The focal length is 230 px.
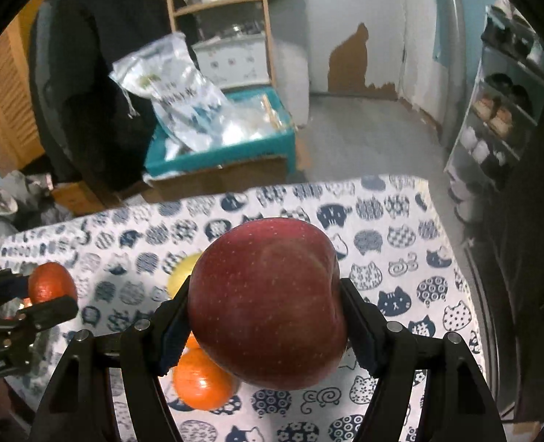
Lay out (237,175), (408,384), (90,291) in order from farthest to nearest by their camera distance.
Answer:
(237,175)
(90,291)
(408,384)

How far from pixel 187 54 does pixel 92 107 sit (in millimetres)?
300

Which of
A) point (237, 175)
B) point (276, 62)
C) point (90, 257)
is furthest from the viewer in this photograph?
point (276, 62)

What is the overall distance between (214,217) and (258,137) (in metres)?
0.26

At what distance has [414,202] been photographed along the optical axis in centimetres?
27.9

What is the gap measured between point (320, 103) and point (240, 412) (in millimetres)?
1547

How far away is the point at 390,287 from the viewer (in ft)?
0.76

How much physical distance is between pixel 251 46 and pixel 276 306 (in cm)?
70.0

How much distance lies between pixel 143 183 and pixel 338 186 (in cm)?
72.3

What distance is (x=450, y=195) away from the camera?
778 millimetres

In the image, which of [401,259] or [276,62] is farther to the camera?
[276,62]

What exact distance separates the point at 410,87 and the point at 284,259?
1795 mm

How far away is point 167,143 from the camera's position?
550 mm

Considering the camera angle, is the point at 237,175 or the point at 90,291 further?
the point at 237,175

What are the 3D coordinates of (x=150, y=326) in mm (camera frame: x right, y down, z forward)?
(-45, 40, 69)

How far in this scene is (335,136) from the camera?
1066 millimetres

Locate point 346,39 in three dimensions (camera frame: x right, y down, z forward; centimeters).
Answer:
(48.7, -117.3, 104.8)

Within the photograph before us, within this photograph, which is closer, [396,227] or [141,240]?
[396,227]

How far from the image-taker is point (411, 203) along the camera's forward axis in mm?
281

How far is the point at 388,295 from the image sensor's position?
0.23 meters

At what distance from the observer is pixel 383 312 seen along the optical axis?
0.22 meters

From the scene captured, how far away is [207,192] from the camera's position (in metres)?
0.54

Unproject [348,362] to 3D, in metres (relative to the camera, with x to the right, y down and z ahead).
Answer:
(0.081, 0.149, 0.194)
